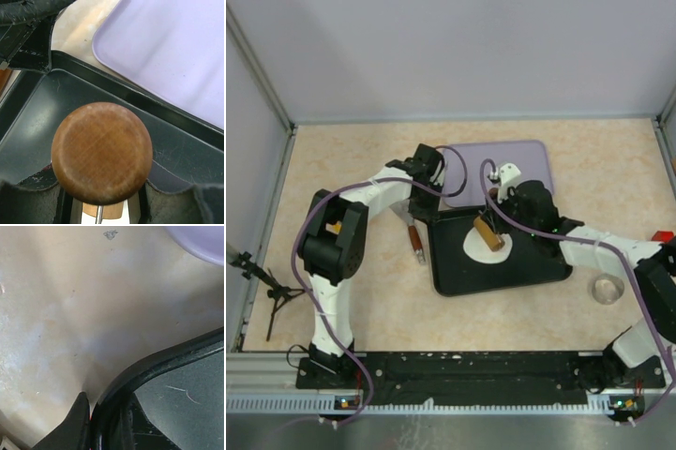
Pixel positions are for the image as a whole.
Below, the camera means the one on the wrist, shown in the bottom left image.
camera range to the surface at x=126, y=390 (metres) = 0.14
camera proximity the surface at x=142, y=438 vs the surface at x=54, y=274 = surface at x=142, y=438
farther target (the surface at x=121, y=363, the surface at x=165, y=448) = surface at x=121, y=363
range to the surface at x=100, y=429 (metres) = 0.14
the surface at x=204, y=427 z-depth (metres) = 0.16
